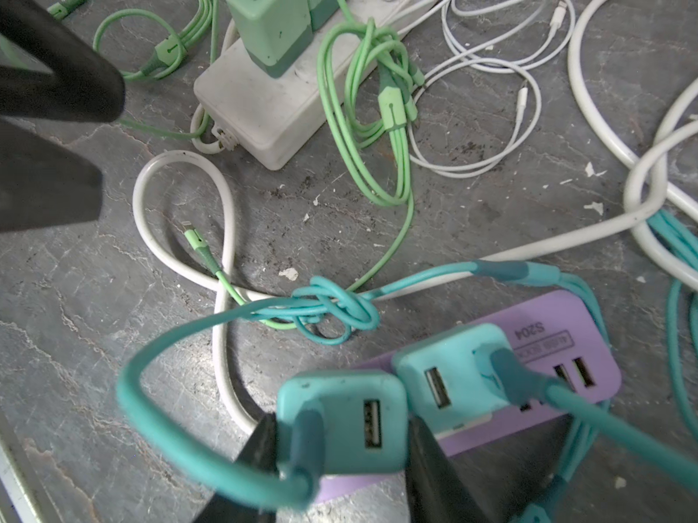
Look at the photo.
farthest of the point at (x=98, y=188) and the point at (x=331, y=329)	the point at (x=331, y=329)
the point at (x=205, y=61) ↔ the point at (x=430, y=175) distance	8 inches
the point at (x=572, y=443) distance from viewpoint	6 inches
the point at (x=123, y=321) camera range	8 inches
